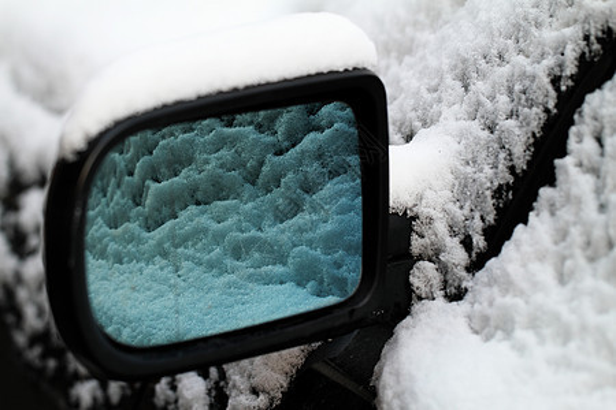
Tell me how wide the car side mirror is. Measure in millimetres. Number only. 202
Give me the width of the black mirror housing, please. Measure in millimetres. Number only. 204
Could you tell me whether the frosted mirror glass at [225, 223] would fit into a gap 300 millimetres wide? Yes
